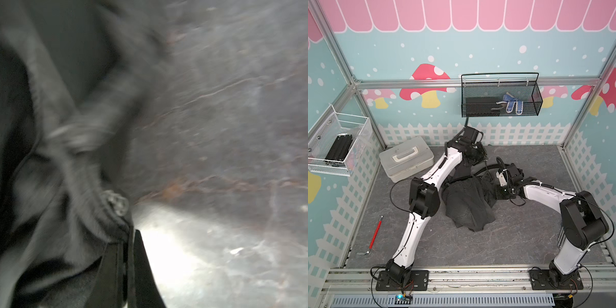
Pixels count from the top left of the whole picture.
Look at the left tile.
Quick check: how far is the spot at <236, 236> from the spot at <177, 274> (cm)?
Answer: around 5.0 centimeters
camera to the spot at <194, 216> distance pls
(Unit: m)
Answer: around 0.135 meters
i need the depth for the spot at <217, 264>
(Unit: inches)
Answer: around 5.3 inches
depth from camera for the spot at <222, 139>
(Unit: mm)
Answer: around 131 millimeters
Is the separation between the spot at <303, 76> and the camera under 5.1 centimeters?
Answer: no
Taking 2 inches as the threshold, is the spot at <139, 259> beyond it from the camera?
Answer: yes
